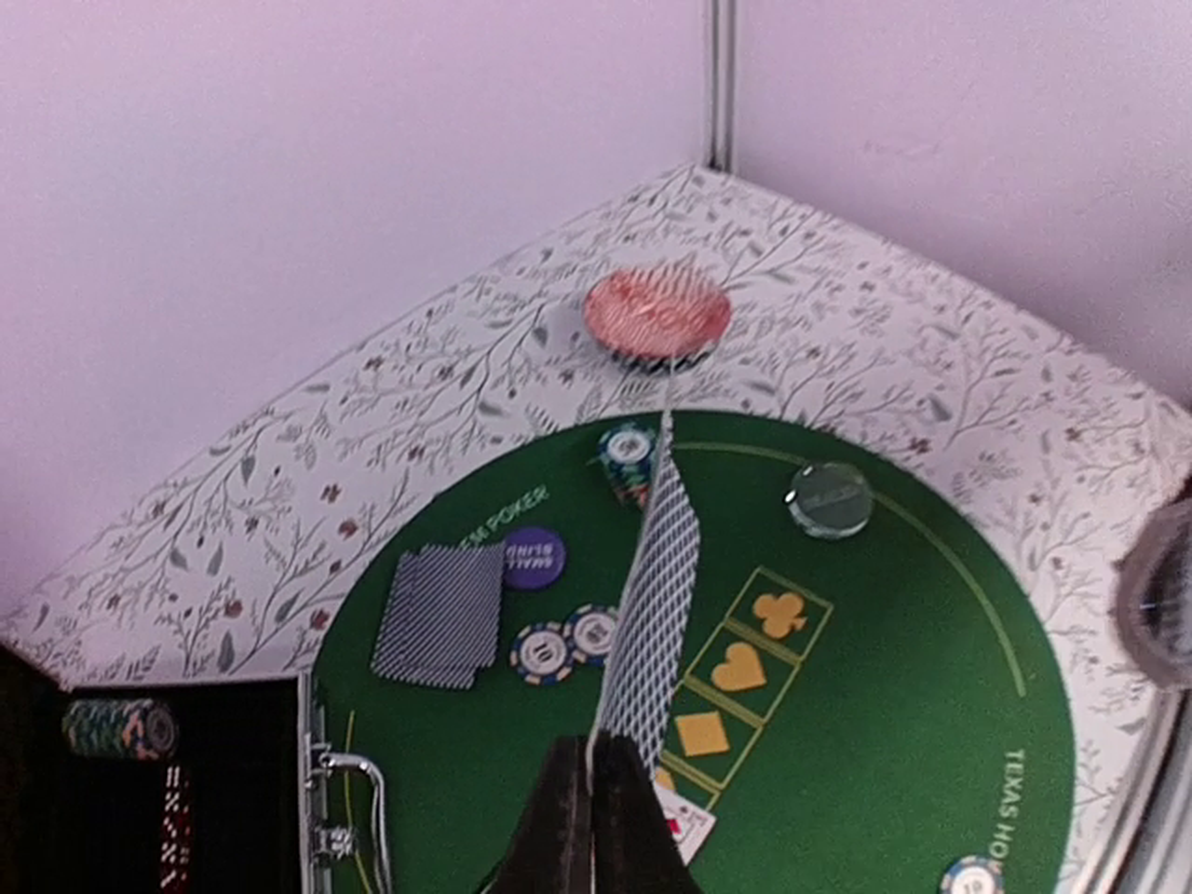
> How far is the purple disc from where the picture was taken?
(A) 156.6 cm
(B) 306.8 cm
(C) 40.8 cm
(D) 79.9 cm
C
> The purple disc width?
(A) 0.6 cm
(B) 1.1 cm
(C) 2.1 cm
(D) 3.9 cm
D
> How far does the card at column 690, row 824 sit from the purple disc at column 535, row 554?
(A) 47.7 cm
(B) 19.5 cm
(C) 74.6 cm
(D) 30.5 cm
B
